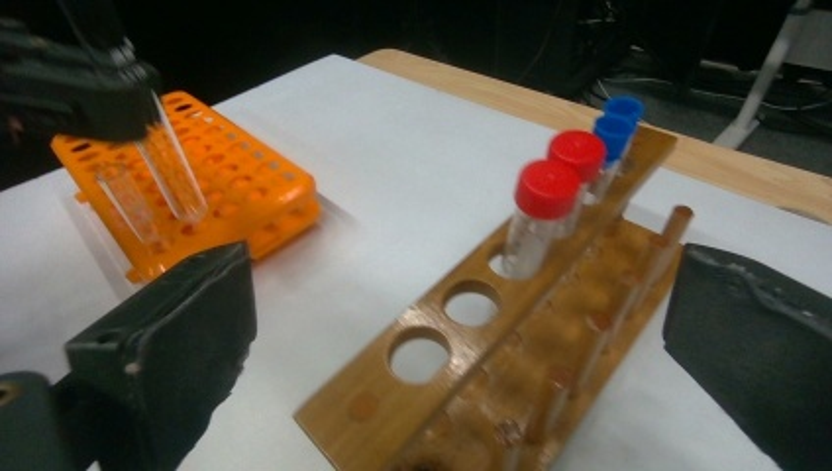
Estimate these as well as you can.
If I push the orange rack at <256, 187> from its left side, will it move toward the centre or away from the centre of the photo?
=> toward the centre
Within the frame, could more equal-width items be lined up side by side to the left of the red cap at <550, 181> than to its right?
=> yes
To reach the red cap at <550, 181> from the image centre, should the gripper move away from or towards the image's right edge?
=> towards
